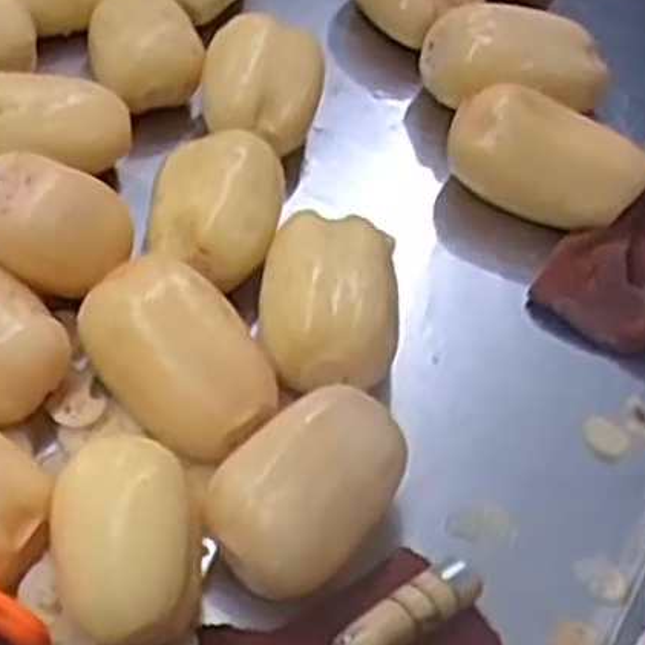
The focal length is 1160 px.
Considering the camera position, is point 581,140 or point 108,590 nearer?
point 108,590

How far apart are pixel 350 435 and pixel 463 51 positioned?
324 millimetres

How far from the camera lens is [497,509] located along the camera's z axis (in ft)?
2.21

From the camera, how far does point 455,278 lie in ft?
2.51

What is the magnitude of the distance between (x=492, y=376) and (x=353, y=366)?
11.2 cm

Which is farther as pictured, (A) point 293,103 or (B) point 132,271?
(A) point 293,103

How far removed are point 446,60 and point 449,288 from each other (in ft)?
0.57

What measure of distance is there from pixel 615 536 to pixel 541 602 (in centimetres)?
5.9

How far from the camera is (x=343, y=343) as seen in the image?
2.133 ft

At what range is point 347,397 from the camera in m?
0.64

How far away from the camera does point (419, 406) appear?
70.9 cm

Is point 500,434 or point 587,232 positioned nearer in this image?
point 500,434

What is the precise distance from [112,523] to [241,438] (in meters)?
0.10

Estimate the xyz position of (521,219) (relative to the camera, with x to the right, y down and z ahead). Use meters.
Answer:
(0.133, -0.069, 0.796)

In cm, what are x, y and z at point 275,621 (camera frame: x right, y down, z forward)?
(-2.5, 15.7, 61.6)

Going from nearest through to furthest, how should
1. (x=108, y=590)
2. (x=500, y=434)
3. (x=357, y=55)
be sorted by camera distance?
1. (x=108, y=590)
2. (x=500, y=434)
3. (x=357, y=55)

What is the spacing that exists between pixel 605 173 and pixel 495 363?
0.14m

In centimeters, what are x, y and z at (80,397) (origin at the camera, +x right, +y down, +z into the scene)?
(-14.2, 4.4, 67.2)

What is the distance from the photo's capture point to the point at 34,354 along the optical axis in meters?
0.63

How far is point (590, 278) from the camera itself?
745 mm

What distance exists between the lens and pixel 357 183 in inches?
32.97

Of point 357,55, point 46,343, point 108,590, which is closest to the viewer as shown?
point 108,590

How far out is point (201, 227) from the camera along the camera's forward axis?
699 mm
